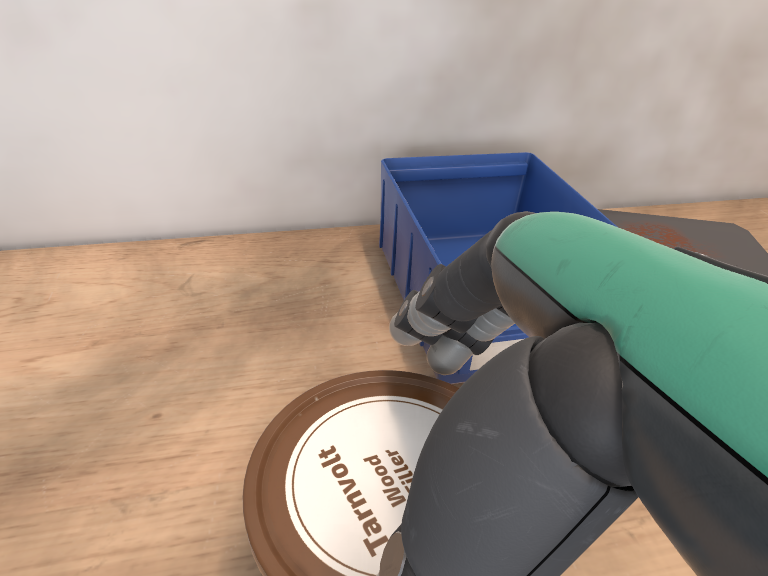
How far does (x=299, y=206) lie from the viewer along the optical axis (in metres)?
0.525

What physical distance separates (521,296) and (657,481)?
0.057 meters

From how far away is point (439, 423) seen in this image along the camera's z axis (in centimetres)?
10.9

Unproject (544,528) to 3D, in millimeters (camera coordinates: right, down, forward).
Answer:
(29, 43, 93)

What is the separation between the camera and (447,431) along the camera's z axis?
105mm

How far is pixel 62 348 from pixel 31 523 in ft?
0.463

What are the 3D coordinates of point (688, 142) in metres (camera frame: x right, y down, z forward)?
(0.343, -0.164, 0.588)

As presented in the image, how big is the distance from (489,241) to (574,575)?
0.205 meters

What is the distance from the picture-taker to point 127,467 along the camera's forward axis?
30.7 centimetres

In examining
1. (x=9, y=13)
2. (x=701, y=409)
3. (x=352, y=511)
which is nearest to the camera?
(x=701, y=409)

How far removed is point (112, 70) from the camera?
1.369 feet

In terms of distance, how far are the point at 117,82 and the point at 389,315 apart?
291mm

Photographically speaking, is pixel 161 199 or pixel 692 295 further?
pixel 161 199

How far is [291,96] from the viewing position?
46.0 cm

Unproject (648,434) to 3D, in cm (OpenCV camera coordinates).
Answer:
(4.0, 2.2, 7.8)

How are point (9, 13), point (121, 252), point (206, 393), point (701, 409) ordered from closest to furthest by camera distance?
point (701, 409) < point (206, 393) < point (9, 13) < point (121, 252)

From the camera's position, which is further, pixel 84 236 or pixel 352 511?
pixel 84 236

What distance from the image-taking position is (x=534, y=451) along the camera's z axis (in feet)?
0.299

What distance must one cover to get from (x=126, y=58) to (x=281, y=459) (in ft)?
1.190

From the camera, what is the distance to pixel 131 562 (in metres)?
0.264

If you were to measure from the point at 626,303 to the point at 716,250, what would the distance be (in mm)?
540

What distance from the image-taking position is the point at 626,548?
0.283m
